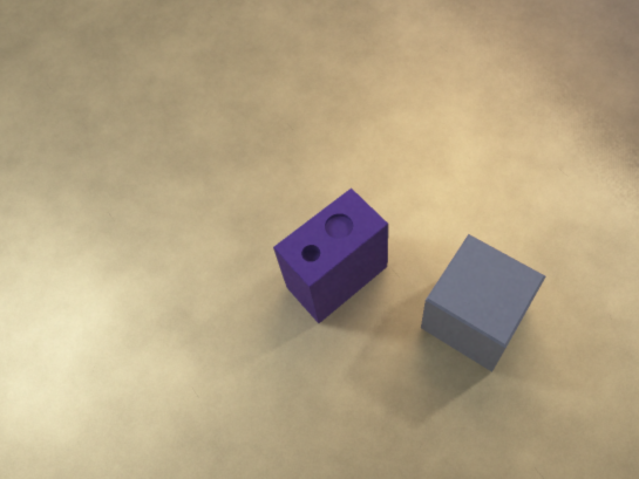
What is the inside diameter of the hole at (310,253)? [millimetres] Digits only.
11

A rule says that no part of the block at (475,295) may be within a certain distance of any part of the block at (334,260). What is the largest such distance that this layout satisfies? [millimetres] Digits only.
42

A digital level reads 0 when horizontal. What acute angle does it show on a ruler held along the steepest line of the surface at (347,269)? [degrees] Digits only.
90

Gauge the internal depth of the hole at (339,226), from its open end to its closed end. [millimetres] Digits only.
3

